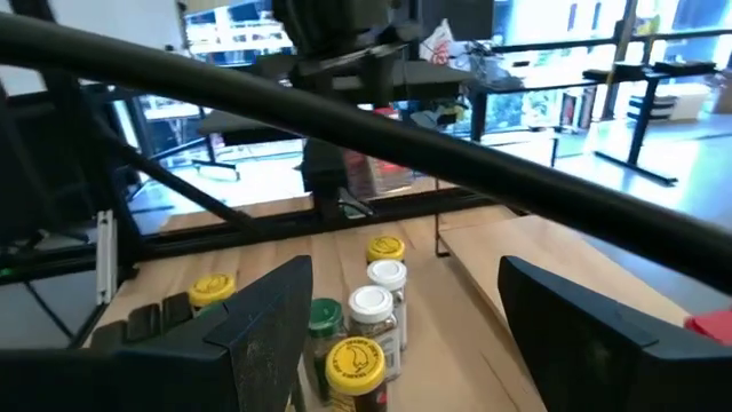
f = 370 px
TCP correction for the lid at <355, 361>: Left: 1.0 in; down: 6.6 in
fingertip aim correction toward the white-lidded spice jar at <374, 325>: Left: 0.4 in; down: 7.0 in
claw tip to the yellow-lidded jar at <384, 245> distance: 13.8 in
gripper advance needed to reach the white-lidded spice jar at <374, 325>: 8.0 in
remaining end effector advance to the lid at <355, 361>: 5.6 in
